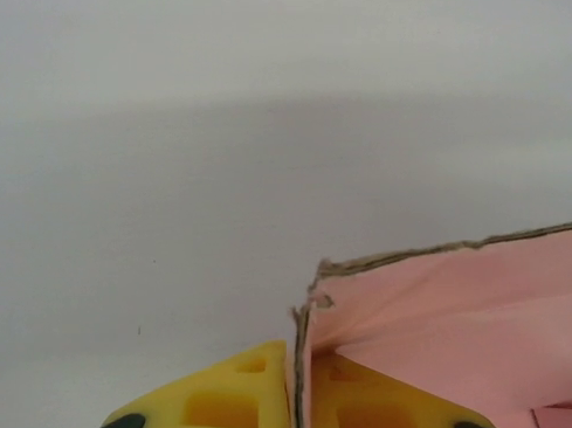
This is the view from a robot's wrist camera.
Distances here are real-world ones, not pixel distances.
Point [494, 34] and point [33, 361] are 398 mm apart.
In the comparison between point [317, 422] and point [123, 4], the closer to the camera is point [317, 422].
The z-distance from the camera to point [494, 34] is 374 mm.
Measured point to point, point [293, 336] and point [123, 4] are 262 mm apart.
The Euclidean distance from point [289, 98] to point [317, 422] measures 268 mm.
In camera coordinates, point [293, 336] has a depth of 237 mm.
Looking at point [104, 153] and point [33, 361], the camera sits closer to point [33, 361].
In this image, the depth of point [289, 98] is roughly 310 mm.
